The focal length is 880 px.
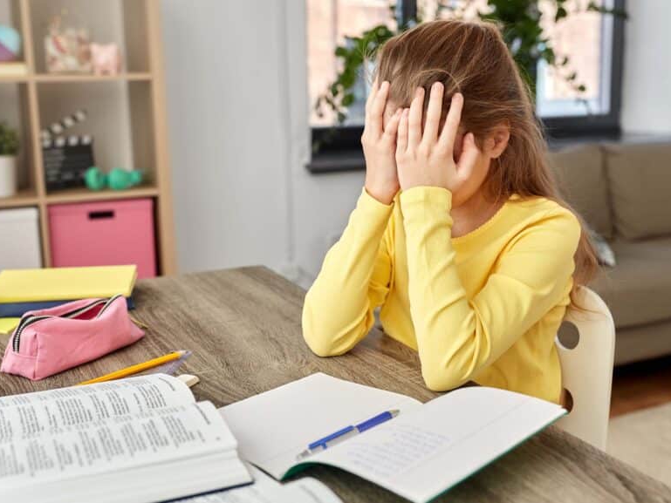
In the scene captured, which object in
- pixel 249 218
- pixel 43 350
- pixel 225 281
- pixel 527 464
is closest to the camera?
pixel 527 464

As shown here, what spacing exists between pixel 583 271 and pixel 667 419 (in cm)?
137

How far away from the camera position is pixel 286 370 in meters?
1.07

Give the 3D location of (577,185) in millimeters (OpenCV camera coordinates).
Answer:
(849, -233, 3070)

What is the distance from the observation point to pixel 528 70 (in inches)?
133

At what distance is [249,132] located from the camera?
3267 mm

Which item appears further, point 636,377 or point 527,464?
point 636,377

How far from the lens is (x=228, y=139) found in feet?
10.6

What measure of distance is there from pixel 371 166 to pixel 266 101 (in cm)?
221

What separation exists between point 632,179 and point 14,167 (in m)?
2.14

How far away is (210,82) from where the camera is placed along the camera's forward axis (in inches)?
125

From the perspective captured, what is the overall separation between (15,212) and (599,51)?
2800mm

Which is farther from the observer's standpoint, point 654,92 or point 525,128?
point 654,92

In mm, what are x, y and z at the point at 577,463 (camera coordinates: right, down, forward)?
(218, 191, 787)

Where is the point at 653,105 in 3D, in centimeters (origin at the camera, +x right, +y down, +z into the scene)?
(146, -67, 400)

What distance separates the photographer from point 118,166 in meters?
3.08

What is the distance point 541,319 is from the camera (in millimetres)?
1177

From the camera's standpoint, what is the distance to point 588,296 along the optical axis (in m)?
1.18

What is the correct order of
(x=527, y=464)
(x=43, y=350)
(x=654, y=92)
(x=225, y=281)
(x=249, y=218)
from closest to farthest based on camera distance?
(x=527, y=464)
(x=43, y=350)
(x=225, y=281)
(x=249, y=218)
(x=654, y=92)

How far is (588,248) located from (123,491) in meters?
0.83

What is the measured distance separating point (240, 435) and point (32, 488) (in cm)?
23

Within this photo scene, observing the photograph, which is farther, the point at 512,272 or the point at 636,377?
the point at 636,377

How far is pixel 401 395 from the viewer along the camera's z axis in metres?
0.96
